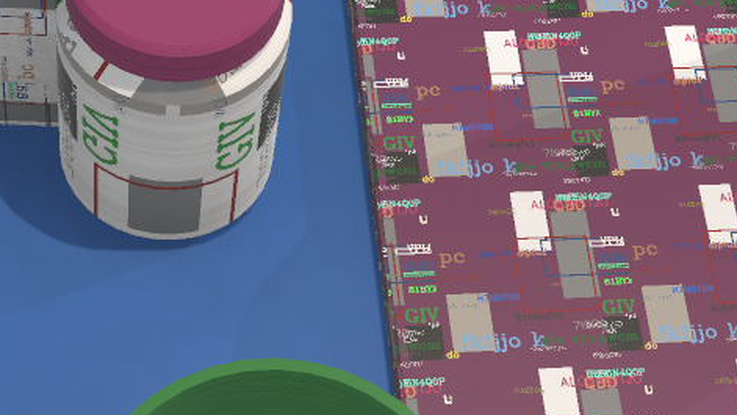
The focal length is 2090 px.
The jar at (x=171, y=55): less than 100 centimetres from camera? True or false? true
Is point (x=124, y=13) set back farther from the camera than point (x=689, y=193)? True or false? false
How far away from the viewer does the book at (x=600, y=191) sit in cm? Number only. 60.1
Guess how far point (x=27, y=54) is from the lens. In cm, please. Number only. 56.9
